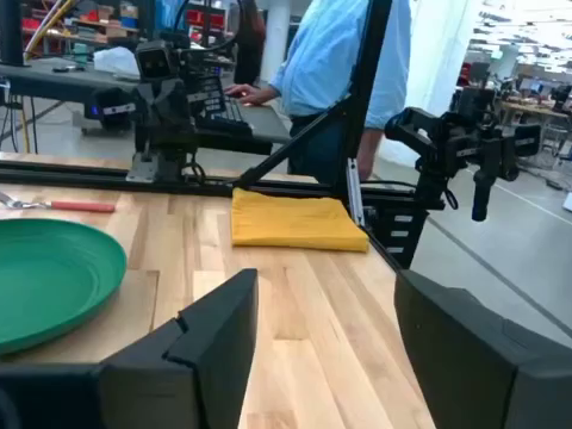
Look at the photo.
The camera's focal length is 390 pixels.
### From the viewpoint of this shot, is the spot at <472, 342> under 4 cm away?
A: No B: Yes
A

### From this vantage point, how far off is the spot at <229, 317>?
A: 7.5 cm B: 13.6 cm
A

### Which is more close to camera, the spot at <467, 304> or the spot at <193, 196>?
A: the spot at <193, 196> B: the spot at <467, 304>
B

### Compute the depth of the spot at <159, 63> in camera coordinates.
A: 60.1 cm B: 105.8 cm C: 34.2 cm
A

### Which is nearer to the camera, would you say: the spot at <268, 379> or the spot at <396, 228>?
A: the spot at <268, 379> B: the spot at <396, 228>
A

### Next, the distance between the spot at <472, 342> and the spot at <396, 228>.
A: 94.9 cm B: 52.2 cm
A

